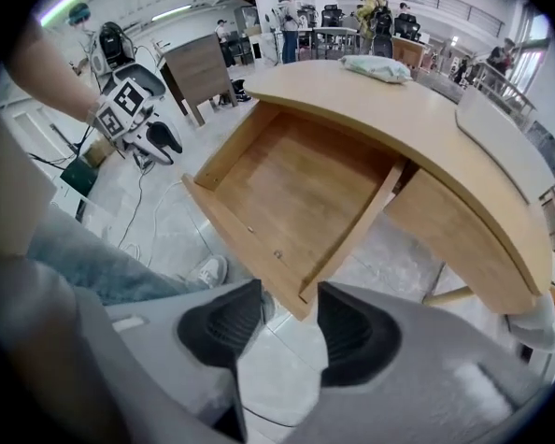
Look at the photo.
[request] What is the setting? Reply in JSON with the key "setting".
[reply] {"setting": "large indoor workspace"}
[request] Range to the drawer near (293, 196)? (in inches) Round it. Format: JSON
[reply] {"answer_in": 11}
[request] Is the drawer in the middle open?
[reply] Yes, it's open.
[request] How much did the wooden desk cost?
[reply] The photo can't show what the desk cost.
